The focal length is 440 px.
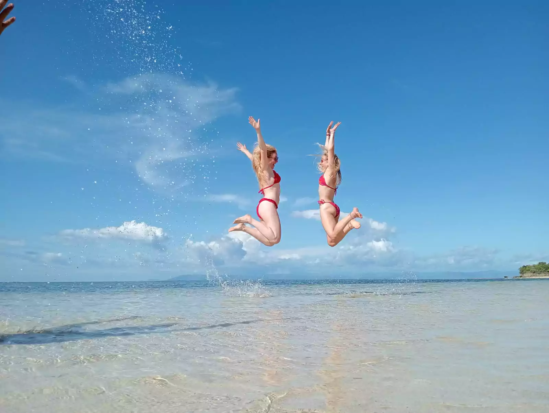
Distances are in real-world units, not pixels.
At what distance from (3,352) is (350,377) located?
4.90 meters

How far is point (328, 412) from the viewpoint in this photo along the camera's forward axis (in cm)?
346

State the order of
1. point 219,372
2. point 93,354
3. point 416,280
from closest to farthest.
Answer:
point 219,372, point 93,354, point 416,280

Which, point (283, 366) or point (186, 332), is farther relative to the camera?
point (186, 332)

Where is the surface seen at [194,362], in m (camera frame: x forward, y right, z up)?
(5.30, -0.98, -1.90)

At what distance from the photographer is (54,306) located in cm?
1329

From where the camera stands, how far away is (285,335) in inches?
283

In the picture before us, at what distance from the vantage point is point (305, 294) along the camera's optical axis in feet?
66.8

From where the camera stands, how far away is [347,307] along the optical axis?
1230 cm

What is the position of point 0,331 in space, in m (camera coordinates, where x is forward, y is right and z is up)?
(8.27, -5.20, -2.37)

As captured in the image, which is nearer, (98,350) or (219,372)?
(219,372)

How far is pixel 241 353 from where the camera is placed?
5762mm

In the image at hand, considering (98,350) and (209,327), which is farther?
(209,327)

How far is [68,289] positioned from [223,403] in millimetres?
27162

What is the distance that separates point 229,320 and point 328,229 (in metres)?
2.95

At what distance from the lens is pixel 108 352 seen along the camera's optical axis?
601cm

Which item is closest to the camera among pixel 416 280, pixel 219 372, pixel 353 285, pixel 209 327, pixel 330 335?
pixel 219 372

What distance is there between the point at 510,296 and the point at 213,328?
41.5 ft

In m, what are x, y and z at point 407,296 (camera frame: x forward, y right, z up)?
(17.33, 5.30, -3.60)

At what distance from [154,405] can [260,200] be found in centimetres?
493

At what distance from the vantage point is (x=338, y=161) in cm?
855

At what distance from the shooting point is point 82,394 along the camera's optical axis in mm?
4133

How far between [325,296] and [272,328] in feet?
33.6
